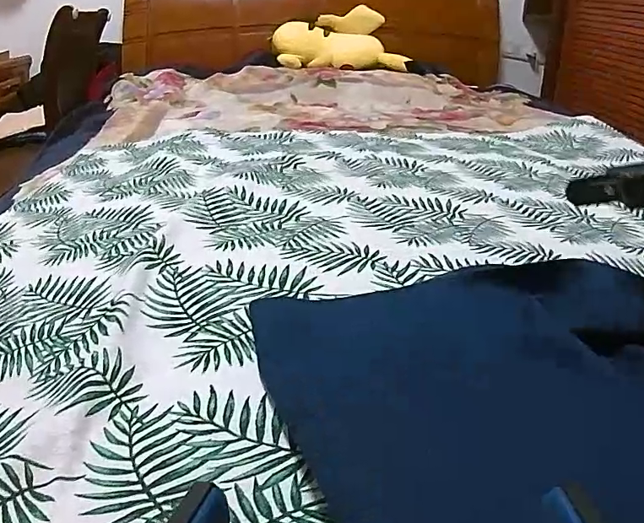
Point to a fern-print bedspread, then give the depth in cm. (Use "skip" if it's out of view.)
(146, 266), 46.3 centimetres
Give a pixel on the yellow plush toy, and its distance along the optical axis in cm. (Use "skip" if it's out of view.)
(336, 39), 167.2 centimetres
